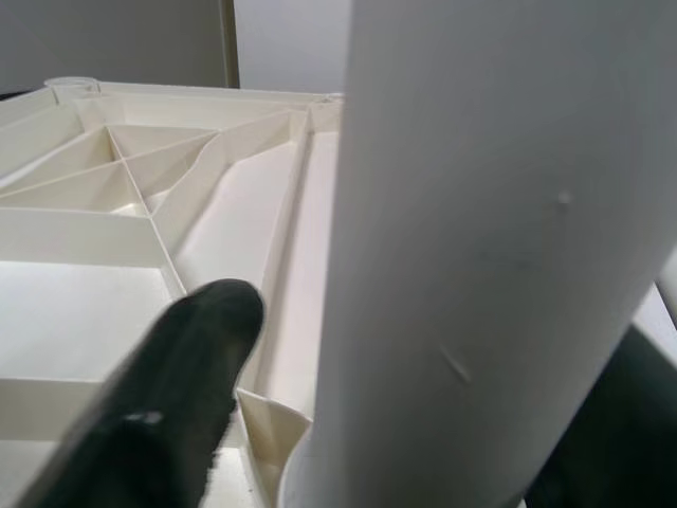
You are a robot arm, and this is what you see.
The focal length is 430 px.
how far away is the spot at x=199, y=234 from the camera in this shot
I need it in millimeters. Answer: 239 mm
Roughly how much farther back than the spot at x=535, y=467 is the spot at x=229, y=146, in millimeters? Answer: 318 mm
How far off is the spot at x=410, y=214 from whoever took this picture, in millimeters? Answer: 49 mm
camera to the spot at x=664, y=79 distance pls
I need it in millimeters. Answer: 42 mm
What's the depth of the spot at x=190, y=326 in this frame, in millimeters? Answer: 69 mm
